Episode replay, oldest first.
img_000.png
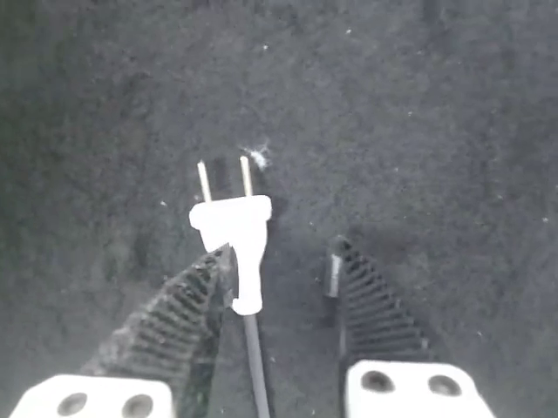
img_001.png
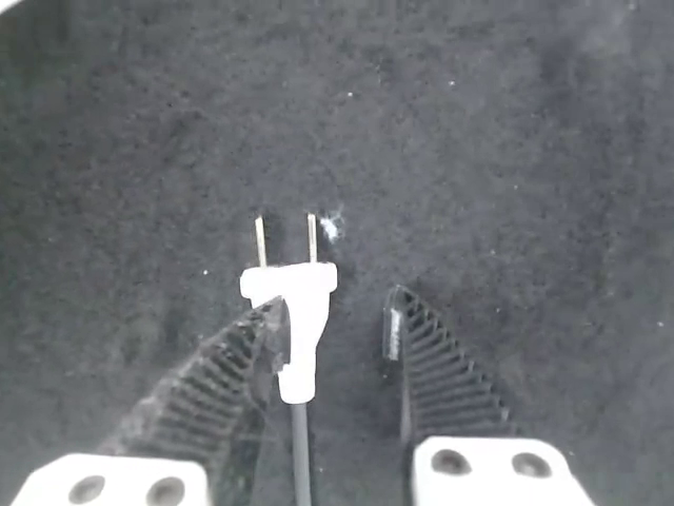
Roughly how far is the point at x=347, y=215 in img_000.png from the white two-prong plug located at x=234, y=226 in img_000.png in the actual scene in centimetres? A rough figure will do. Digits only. 4
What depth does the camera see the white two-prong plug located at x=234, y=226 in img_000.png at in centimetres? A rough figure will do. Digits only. 12
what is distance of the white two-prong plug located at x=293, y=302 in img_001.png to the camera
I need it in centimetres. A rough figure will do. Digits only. 12
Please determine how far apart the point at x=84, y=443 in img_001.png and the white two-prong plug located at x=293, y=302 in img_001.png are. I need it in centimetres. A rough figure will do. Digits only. 7
